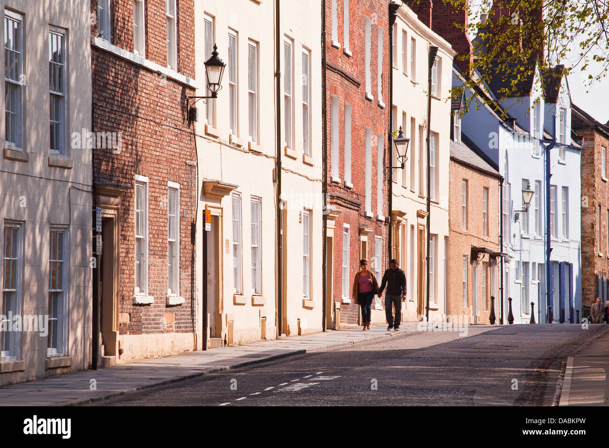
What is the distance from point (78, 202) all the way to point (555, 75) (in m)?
8.32

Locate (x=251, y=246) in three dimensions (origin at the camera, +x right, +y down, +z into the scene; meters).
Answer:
(-1.21, 0.51, 24.55)

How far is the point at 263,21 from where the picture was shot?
25250 mm

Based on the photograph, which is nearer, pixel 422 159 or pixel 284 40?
pixel 284 40

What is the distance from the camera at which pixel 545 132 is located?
52531 mm

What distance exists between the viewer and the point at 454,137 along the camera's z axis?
44531 millimetres

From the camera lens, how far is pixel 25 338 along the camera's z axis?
15.8 m

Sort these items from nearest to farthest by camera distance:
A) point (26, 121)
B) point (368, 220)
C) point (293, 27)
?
point (26, 121) → point (293, 27) → point (368, 220)

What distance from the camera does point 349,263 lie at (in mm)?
31516

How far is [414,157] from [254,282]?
14.8 meters

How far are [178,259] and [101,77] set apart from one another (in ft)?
14.1

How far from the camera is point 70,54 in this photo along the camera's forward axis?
17.3 m

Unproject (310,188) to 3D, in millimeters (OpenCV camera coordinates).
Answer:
(168, -954, 28453)

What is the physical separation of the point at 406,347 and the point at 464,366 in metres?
4.75

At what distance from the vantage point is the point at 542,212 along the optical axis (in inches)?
1992

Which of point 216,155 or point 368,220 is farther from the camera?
point 368,220

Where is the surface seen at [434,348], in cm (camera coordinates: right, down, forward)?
(250, 239, 2056)

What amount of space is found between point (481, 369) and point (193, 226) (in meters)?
7.67

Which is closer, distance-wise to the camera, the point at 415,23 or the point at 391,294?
the point at 391,294

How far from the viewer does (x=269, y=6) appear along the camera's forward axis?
25703 mm

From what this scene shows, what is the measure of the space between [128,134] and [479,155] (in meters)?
29.7

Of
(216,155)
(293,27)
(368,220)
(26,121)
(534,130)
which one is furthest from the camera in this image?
(534,130)
